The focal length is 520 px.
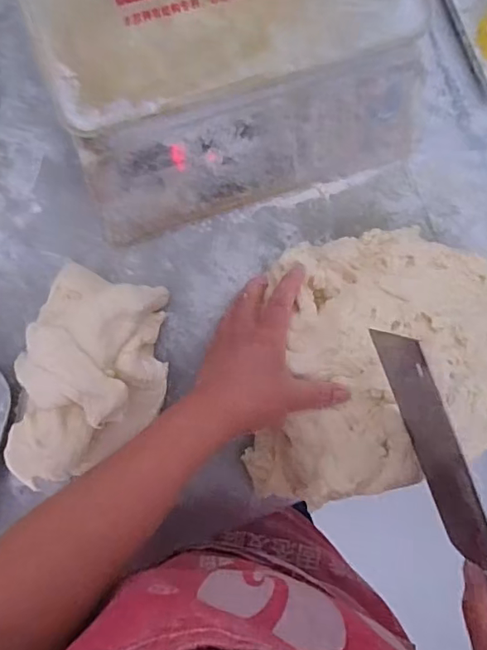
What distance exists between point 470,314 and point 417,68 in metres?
0.234

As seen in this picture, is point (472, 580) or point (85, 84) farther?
point (85, 84)

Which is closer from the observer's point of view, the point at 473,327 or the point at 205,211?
the point at 473,327

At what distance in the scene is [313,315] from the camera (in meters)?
0.458

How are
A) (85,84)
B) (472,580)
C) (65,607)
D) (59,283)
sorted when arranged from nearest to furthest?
(65,607)
(472,580)
(85,84)
(59,283)

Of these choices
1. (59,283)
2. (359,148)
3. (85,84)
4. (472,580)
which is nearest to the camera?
(472,580)

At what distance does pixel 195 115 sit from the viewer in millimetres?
452

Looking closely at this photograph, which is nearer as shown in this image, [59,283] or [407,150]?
[59,283]

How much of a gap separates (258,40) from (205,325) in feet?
0.863

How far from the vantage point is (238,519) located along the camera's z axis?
1.701 feet

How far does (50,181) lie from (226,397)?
297 millimetres

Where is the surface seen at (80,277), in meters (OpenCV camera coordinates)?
(-0.154, -0.045, 0.481)

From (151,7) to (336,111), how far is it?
0.187 meters

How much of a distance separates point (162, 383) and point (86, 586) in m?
0.192

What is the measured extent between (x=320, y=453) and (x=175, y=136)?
0.304 meters

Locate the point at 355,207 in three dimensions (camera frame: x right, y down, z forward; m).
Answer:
(0.116, -0.123, 0.552)

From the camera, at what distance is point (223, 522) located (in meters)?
0.516

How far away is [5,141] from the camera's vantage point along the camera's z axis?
1.678ft

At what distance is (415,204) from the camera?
56.0 centimetres

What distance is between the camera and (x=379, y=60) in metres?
0.475

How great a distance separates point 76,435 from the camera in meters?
0.431

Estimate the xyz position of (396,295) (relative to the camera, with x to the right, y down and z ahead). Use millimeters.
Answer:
(134, -26, 466)

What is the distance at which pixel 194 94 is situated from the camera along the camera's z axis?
43.9 cm
